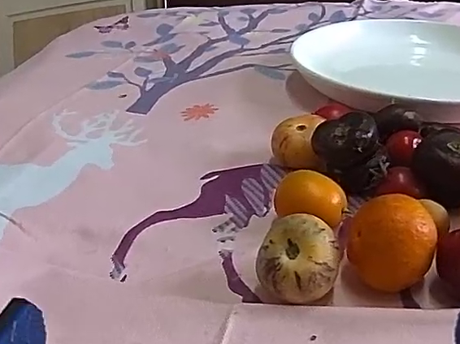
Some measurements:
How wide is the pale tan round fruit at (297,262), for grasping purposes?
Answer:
About 3.8cm.
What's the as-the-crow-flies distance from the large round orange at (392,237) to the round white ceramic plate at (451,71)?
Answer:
Just about 33.0cm.
